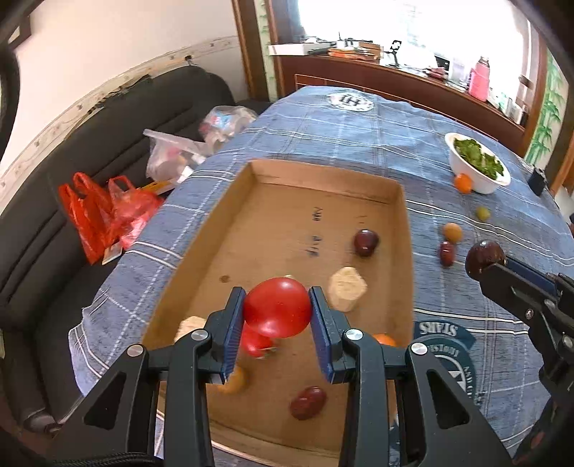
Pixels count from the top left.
Which one is closer to the lens, the spot at (389,351) or the spot at (312,237), in this image? Answer: the spot at (389,351)
Find the depth of the spot at (436,310). Use cm. Answer: 17.4 cm
depth from camera for the spot at (364,178)
Use cm. Answer: 25.2 cm
Quick check: how far is the spot at (358,123) from the spot at (436,310) in cm? Answer: 39.7 cm
I want to know how far the spot at (358,123) is from the camera. Use cm. Answer: 41.0 cm
Relative to the camera, is the spot at (437,273) nearer than the spot at (87,230)? Answer yes or no. Answer: yes
Distance between the spot at (364,178) and the spot at (312,237) please
Use cm. Answer: 10.1 cm
